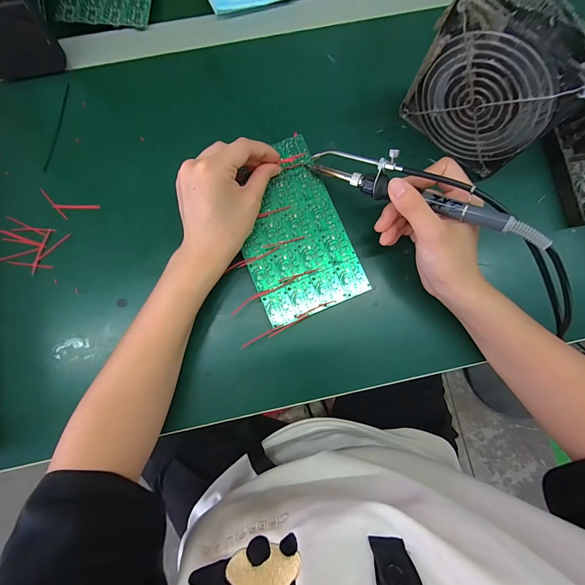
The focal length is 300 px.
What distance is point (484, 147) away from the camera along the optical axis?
285 mm

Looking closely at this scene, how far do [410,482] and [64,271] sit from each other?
37.7 cm

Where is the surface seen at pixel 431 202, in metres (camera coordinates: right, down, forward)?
(0.113, -0.073, 0.241)

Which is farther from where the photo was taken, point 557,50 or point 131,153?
point 131,153

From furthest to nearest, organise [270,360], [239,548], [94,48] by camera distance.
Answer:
[94,48]
[270,360]
[239,548]

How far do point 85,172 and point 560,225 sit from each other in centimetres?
50.3

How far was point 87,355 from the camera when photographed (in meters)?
0.288

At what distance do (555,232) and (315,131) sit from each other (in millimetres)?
280

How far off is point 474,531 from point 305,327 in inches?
7.57

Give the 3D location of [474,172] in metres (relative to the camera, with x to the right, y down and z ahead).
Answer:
(0.194, -0.127, 0.316)

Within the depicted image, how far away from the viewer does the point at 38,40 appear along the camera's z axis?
0.972 ft

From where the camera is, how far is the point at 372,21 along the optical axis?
333 mm

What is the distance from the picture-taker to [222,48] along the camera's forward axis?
0.326 metres

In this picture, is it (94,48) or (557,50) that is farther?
(94,48)

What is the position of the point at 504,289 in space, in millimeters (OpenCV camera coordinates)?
(215, -3, 302)

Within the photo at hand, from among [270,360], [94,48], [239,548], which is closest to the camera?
[239,548]

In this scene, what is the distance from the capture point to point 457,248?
0.794ft

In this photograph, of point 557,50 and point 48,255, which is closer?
point 557,50

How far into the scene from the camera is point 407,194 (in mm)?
242

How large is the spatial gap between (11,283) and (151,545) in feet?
0.895

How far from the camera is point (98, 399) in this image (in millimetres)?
231

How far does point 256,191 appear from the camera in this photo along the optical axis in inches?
10.33

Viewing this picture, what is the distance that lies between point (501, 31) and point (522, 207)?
172 millimetres
